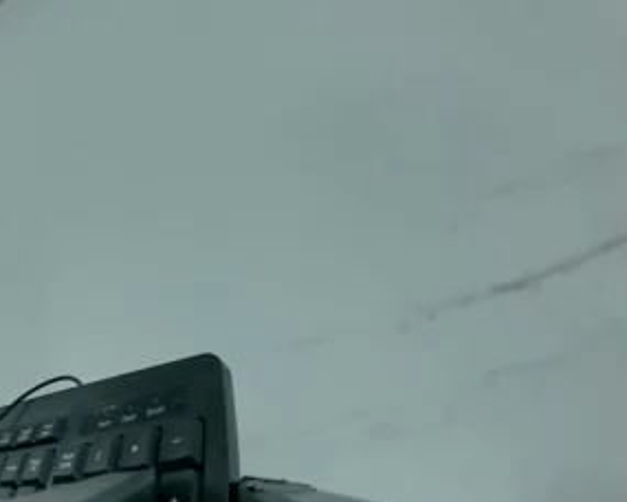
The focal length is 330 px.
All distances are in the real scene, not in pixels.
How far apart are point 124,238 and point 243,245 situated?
0.632 ft

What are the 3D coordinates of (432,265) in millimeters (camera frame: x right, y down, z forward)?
(147, 15, 428)

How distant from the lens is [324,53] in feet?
1.568

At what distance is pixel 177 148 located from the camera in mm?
470

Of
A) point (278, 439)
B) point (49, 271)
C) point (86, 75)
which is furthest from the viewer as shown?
point (86, 75)

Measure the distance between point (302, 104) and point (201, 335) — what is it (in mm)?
352

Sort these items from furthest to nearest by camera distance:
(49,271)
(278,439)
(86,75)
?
(86,75) → (49,271) → (278,439)

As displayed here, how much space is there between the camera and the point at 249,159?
1.510 feet

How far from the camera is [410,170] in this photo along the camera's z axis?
44.7cm

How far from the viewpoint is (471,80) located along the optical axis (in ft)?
1.516

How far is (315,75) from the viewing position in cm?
47.3

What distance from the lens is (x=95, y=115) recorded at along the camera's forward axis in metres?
0.491

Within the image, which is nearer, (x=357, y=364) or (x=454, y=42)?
(x=357, y=364)

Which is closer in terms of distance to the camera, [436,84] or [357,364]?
[357,364]

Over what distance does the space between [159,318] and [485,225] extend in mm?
452

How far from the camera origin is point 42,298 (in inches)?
17.68

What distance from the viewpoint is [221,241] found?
1.461 ft

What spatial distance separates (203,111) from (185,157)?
0.253 feet

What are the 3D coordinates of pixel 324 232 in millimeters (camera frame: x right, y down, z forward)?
(14, -24, 440)

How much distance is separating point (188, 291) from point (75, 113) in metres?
0.412

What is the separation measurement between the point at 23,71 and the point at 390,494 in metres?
1.052

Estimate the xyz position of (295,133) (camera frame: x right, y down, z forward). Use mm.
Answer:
(-19, -161, 462)

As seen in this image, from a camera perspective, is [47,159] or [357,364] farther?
[47,159]
